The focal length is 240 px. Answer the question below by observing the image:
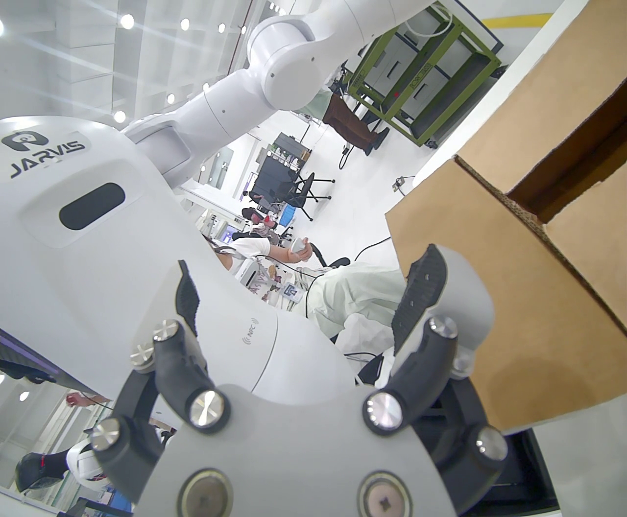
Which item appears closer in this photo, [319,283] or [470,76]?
[319,283]

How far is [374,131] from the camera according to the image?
2944mm

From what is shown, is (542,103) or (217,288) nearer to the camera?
(542,103)

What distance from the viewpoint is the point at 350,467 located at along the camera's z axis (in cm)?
4.7

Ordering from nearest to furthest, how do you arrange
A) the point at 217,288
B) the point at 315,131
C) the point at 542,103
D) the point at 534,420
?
the point at 534,420 → the point at 542,103 → the point at 217,288 → the point at 315,131

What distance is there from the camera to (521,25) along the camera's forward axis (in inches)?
49.77

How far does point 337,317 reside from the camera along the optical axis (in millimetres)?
880

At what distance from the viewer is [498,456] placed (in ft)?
0.177

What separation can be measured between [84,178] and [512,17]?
2.558m

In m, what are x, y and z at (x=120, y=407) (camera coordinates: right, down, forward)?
(-0.055, 0.048, 0.068)

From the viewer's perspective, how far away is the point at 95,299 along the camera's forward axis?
20.8 cm

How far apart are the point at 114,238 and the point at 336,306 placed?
731mm

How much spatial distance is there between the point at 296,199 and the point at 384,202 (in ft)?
7.023

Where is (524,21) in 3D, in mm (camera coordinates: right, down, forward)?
(1450, -1489, 1254)

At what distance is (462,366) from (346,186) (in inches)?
132.36

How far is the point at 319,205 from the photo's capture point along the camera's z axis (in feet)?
12.967

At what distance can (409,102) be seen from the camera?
1.685 meters

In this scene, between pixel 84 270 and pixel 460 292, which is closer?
pixel 460 292

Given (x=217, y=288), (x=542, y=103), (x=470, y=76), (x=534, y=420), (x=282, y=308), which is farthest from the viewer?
(x=470, y=76)

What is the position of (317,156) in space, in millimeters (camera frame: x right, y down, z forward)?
(303, -1892, 4659)

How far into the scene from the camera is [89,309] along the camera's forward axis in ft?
0.668

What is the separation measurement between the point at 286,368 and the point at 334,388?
91 mm
